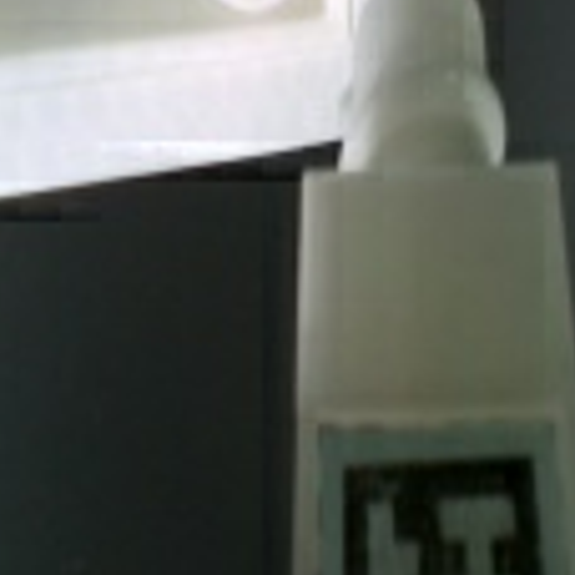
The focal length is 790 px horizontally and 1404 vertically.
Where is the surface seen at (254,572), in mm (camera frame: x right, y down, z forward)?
(-15, 74, 373)

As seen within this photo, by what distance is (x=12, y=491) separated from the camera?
33.6 centimetres

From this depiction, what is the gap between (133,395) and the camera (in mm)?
319

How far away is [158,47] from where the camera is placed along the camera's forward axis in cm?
22.2

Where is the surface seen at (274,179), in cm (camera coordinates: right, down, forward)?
(-0.4, -2.1, 28.0)

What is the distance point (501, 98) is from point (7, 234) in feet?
0.559

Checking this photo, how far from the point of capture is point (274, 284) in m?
0.300

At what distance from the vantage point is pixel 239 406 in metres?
0.326

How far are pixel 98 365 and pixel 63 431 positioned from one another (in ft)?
0.085

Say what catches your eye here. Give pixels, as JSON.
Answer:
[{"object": "held leg", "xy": [446, 380]}]

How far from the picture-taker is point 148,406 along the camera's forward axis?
322mm

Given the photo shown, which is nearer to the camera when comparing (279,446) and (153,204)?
(153,204)

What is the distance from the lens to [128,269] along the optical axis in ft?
0.961

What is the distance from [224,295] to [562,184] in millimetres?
129

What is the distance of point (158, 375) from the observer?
1.035 feet
